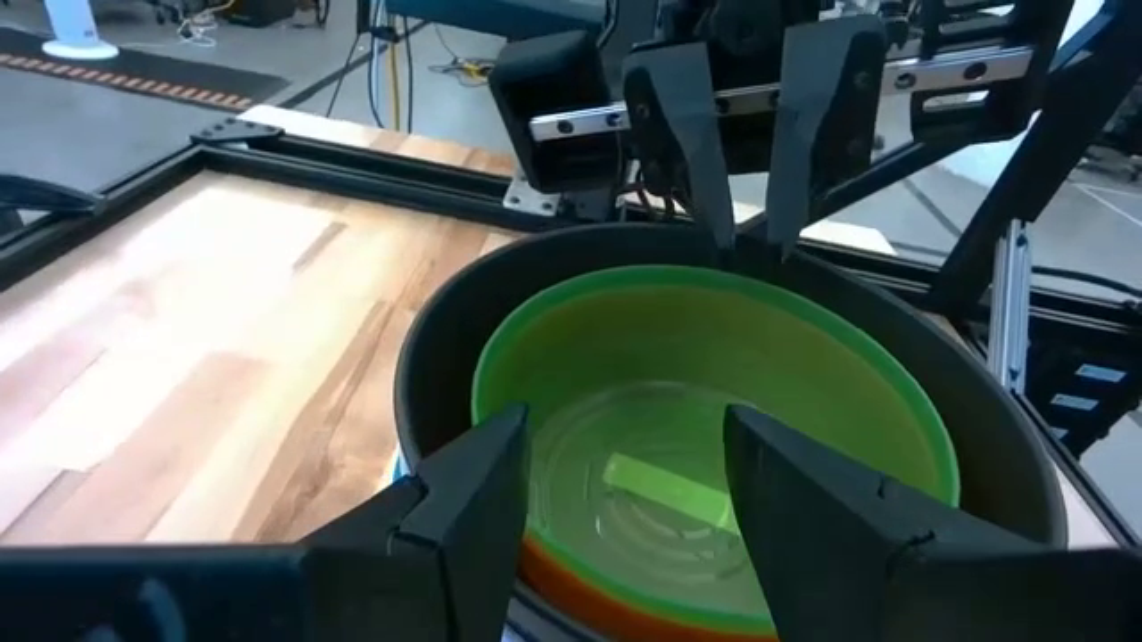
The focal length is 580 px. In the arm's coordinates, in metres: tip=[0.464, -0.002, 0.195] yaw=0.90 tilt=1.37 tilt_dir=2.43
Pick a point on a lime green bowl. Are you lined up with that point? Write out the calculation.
Lime green bowl: at (703, 402)
Spot straight below the gripper: below the image
Offset right in the image: about 0.039 m
Offset up in the image: about 0.065 m
Image right, in the arm's axes = (cos(yaw), sin(yaw)) = (cos(0.90), sin(0.90)) = (0.622, 0.783)
Image up, in the arm's axes = (-sin(yaw), cos(yaw)) = (-0.783, 0.622)
Move = offset right * image right + offset up * image up = 0.039 * (0.622, 0.783) + 0.065 * (-0.783, 0.622) = (-0.027, 0.071) m
New position = tip + move = (0.464, -0.002) + (-0.027, 0.071) = (0.437, 0.069) m
Distance to move = sqrt((-0.027)^2 + 0.071^2) = 0.076 m
Lined up (within 0.02 m)? 0.076 >= 0.02, so no
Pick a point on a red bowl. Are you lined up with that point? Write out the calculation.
Red bowl: at (611, 610)
Spot straight below the gripper: below the image
Offset right in the image: about 0.002 m
Offset up in the image: about -0.019 m (as if seen from straight overhead; perspective puts the point's pixel above the landing spot)
Image right, in the arm's axes = (cos(yaw), sin(yaw)) = (cos(0.90), sin(0.90)) = (0.622, 0.783)
Image up, in the arm's axes = (-sin(yaw), cos(yaw)) = (-0.783, 0.622)
Move = offset right * image right + offset up * image up = 0.002 * (0.622, 0.783) + (-0.019) * (-0.783, 0.622) = (0.016, -0.010) m
New position = tip + move = (0.464, -0.002) + (0.016, -0.010) = (0.480, -0.012) m
Distance to move = sqrt(0.016^2 + (-0.010)^2) = 0.019 m
Lined up (within 0.02 m)? 0.019 < 0.02, so yes
